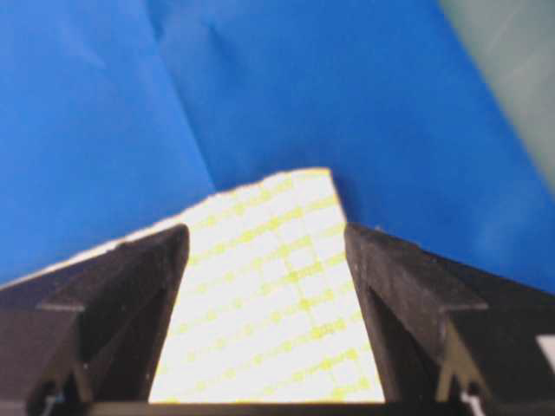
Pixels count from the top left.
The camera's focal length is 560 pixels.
How far into the scene is the checked cloth at x=270, y=287, counting from the camera?
Answer:
10.0 inches
Of the two, the spot at x=331, y=353 and the spot at x=533, y=385, which is closest to the camera?
Answer:
the spot at x=533, y=385
How far does the camera sit from the spot at x=338, y=196?
Answer:
10.6 inches
Would you say the spot at x=492, y=74 lies more than 17 inches from where the camera is? Write 1 for yes and 0 for no.
Answer:
0
